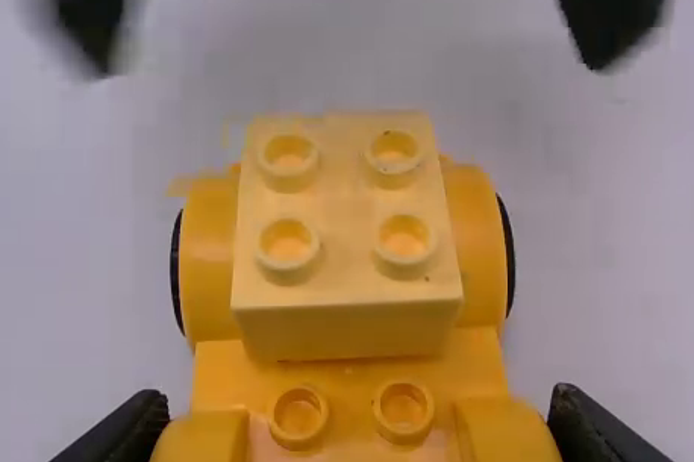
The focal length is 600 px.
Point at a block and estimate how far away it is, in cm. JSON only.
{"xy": [344, 258], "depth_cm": 8.9}
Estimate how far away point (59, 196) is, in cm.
15.0
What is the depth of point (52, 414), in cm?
11.5
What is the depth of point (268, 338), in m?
0.092
